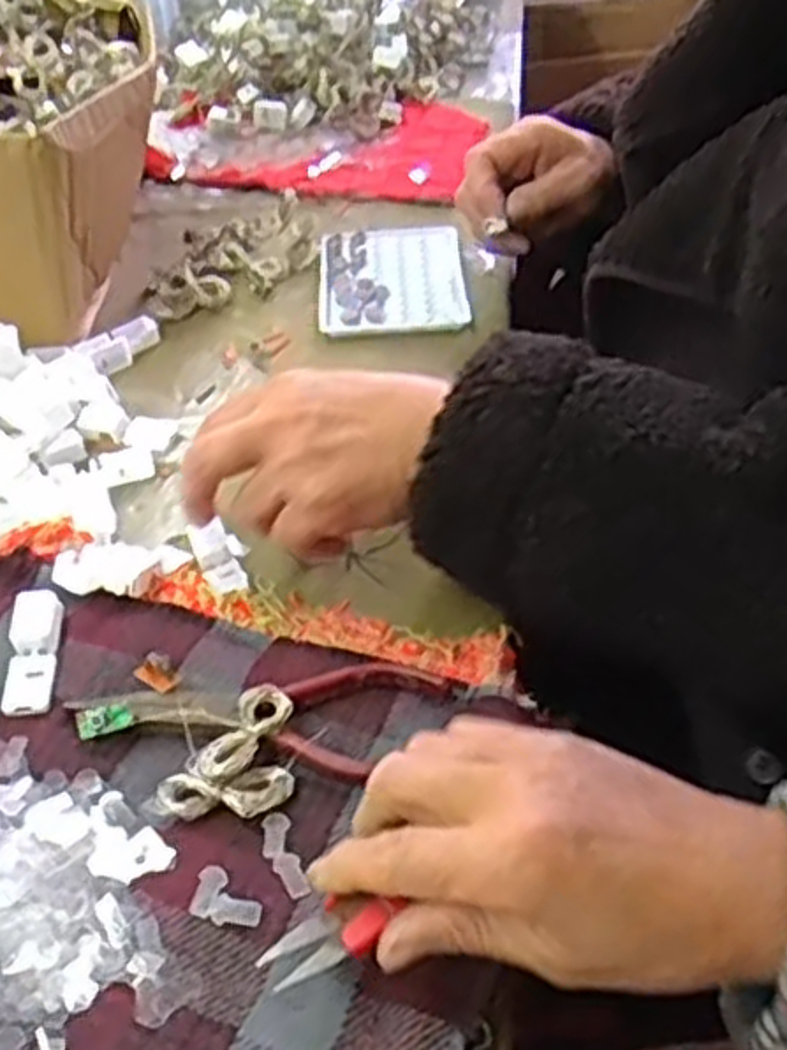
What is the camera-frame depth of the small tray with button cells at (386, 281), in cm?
74.0
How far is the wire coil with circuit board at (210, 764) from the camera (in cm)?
43.8
